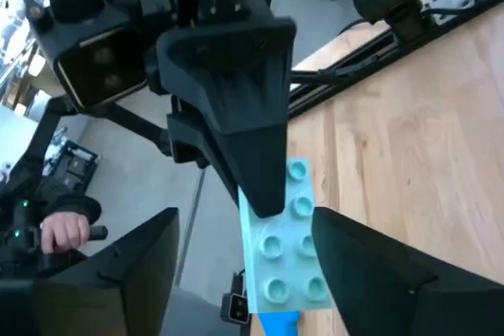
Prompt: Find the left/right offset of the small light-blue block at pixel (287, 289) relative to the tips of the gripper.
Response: 17 mm right

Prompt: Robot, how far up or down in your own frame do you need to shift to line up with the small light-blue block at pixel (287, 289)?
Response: 28 mm down

